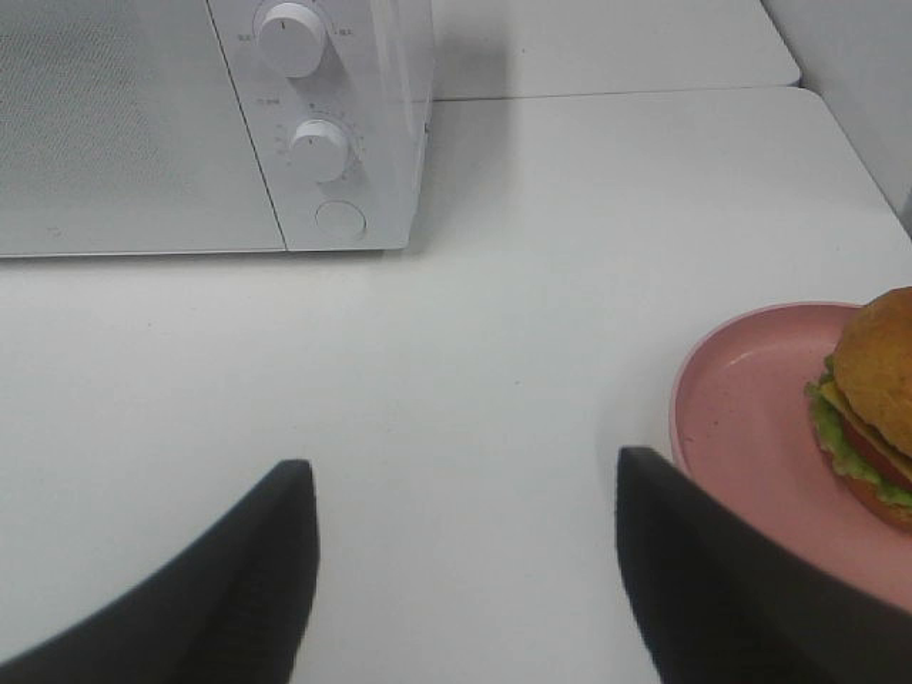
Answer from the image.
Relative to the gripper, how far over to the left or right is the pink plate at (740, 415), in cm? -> Approximately 17.1 cm to the right.
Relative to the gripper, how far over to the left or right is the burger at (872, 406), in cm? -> Approximately 20.1 cm to the right.
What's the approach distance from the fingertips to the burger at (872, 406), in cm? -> 19.8 cm along the approach axis.
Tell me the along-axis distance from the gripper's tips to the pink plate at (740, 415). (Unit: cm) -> 26.5 cm forward.
